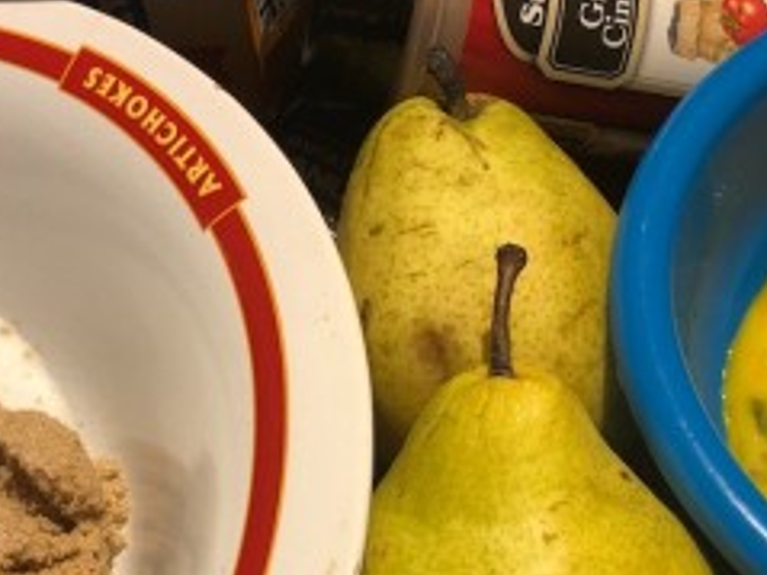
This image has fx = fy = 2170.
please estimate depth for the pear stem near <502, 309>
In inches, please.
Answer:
About 15.5 inches
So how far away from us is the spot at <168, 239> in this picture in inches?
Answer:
About 16.6 inches
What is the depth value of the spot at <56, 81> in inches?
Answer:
About 17.2 inches
